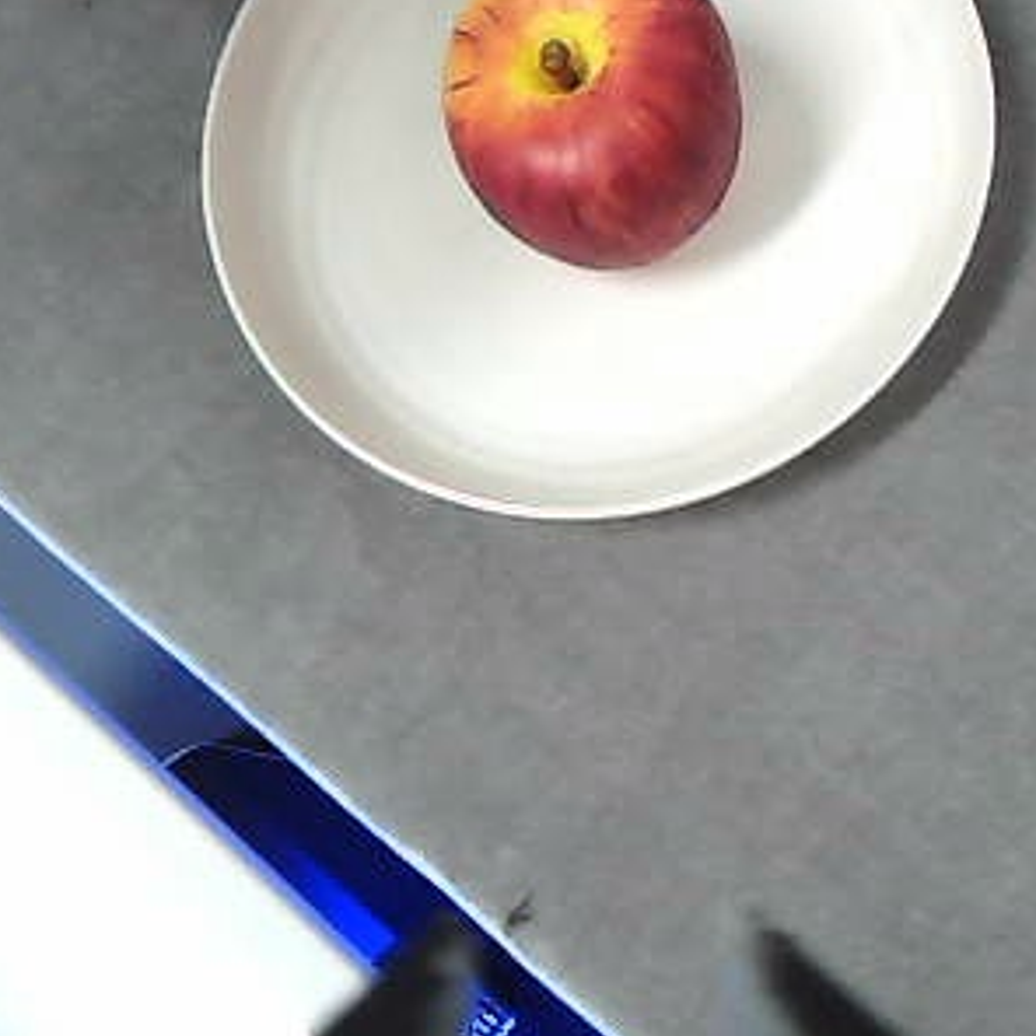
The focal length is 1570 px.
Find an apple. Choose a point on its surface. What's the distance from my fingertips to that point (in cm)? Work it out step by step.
Where the fingertips would meet: at (621, 954), depth ≈ 13.4 cm
Apple: at (596, 99), depth ≈ 35.8 cm
Forward = object depth - fingertip depth = 35.8 - 13.4 = 22.4 cm
Right of the fingertips ≈ -0.6 cm
Down from the fingertips ≈ -15.1 cm
Total distance = √(forward² + right² + down²) = √(22.4² + (-0.6)² + (-15.1)²) = 27.0 cm
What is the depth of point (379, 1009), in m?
0.102
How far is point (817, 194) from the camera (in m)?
0.407
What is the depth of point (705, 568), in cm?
39.8
